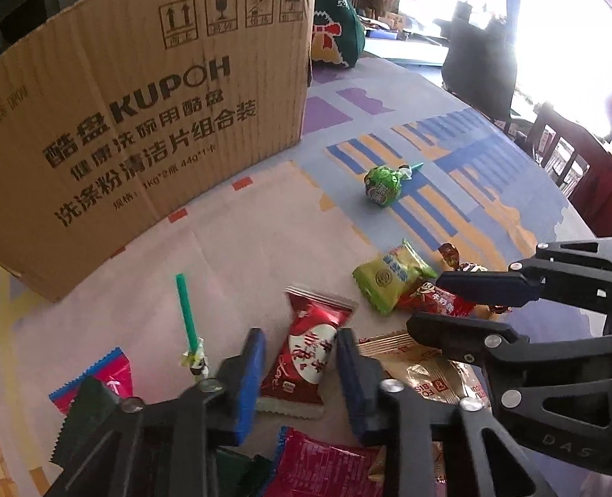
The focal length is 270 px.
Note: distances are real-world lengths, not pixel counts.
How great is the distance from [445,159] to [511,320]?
15.3 cm

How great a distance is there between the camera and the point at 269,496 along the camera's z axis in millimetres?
77

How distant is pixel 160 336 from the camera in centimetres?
12.2

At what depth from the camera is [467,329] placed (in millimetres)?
91

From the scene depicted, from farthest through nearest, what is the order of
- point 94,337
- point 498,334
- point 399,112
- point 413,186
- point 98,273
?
point 399,112
point 413,186
point 98,273
point 94,337
point 498,334

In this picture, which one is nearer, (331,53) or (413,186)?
(413,186)

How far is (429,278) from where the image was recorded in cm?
13.6

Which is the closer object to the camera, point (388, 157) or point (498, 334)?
point (498, 334)

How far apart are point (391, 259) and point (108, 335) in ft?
0.549

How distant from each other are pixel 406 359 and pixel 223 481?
0.102m

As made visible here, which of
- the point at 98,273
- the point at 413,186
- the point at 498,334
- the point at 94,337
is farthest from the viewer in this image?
the point at 413,186

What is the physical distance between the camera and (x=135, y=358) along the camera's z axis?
0.374 feet

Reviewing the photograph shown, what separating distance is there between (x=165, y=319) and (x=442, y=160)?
0.251 metres

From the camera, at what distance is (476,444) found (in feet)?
0.149

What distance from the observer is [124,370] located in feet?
0.306

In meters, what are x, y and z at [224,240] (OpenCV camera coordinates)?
(-0.049, -0.005, 0.156)

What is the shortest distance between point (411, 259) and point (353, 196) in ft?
0.208

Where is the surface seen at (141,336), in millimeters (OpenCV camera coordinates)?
(-90, 47, 121)

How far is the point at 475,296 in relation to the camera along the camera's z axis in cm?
11.8

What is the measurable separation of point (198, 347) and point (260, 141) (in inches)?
5.54

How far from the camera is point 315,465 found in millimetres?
84

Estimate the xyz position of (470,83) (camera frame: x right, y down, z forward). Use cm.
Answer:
(79.1, -81.5, 93.0)

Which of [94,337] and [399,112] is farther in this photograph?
[399,112]
